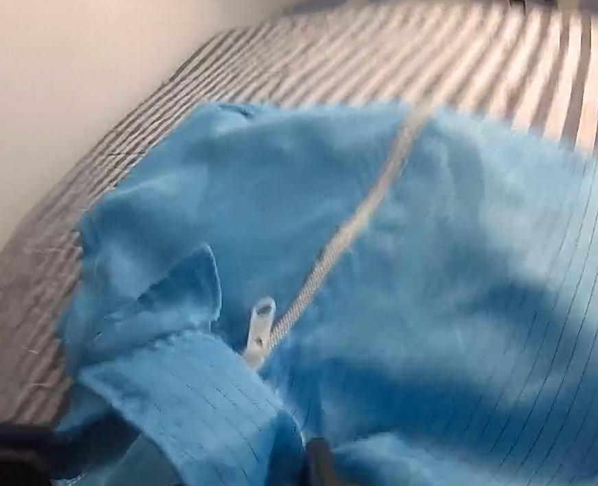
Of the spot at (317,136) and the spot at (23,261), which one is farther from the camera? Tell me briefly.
The spot at (23,261) is further away.
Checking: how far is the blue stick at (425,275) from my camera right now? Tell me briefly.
I can't tell, because I don't see any blue stick.
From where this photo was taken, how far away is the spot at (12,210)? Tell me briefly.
0.409 meters.
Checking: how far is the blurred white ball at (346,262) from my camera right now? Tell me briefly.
I can't spot any blurred white ball.
